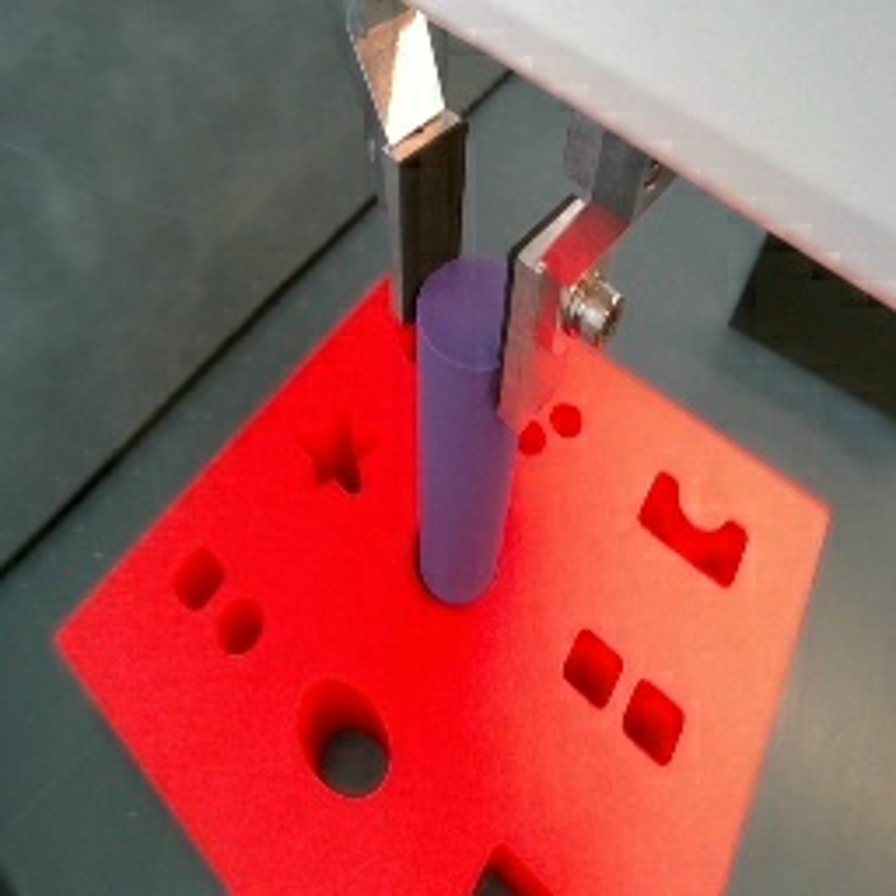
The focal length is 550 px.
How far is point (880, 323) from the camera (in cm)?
30.0
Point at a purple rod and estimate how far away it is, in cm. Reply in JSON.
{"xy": [467, 453], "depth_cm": 16.2}
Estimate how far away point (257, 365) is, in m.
0.340
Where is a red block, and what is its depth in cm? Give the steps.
Position in the image: (603, 715)
Endpoints: (148, 535), (766, 741)
Apparent size = sqrt((766 - 148)^2 + (741 - 535)^2) = 651 px
Real size: about 24.6 cm
Distance from the camera = focal length * real size / apparent size = 550 * 24.6 / 651 = 20.8 cm
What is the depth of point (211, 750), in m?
0.190
